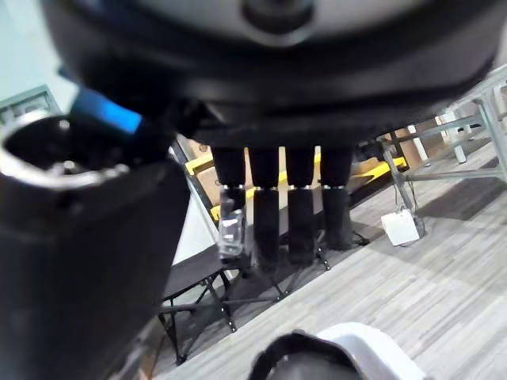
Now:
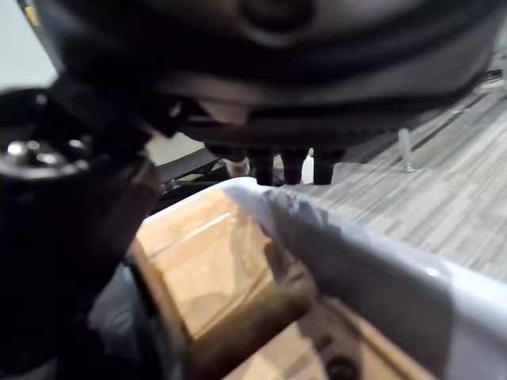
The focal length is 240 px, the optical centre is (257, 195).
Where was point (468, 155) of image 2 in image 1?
out of view
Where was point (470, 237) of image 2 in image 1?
out of view
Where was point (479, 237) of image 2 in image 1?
out of view
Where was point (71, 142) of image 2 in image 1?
moved
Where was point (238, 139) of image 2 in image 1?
on the gripper
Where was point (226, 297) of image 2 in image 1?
out of view
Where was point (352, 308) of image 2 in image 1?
out of view
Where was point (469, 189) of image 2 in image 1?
out of view
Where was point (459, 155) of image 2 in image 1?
out of view
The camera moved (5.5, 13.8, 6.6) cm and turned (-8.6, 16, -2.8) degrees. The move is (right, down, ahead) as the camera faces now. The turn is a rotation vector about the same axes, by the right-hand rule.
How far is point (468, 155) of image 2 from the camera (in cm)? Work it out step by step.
In image 1: out of view, so can't triangulate
Estimated depth ≈ 99.4 cm
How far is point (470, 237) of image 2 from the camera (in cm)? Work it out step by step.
In image 1: out of view, so can't triangulate
Estimated depth ≈ 69.2 cm
